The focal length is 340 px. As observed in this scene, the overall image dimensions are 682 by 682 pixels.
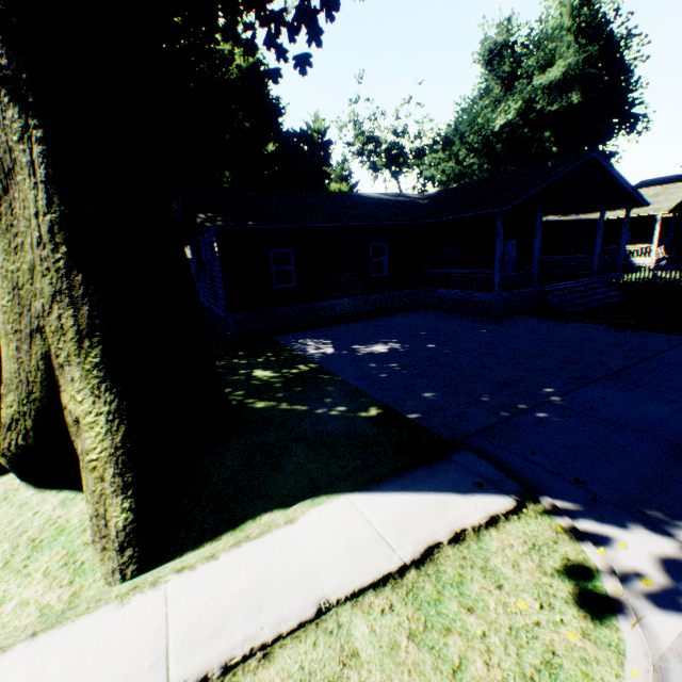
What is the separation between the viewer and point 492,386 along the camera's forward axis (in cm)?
792

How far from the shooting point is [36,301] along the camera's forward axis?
4766 mm

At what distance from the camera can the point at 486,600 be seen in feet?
10.2

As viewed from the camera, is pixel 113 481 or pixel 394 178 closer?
pixel 113 481

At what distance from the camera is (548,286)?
1569 cm

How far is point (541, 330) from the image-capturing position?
1230cm

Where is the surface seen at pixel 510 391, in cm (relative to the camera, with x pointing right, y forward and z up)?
(378, 757, -112)

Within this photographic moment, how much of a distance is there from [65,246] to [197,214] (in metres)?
9.38

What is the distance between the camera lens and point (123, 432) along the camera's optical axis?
13.9 ft

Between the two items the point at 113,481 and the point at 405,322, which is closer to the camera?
the point at 113,481

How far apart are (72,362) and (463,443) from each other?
581cm

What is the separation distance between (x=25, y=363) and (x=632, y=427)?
9.58 m

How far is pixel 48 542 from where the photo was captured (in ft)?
14.0

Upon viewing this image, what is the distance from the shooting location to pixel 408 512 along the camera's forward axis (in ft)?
13.8

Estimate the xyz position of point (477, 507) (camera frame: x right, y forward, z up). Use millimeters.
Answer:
(1685, 4195, -2052)

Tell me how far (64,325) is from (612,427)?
854 centimetres

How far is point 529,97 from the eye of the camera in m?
34.8

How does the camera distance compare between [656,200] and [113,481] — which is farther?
[656,200]

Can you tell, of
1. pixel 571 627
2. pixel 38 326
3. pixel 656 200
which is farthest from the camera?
pixel 656 200

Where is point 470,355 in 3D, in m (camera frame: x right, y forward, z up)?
(3.87, 10.20, -0.43)

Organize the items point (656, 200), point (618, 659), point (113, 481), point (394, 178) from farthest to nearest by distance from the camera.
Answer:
point (394, 178) → point (656, 200) → point (113, 481) → point (618, 659)

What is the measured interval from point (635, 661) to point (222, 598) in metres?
3.47

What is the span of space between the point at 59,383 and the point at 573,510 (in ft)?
23.0
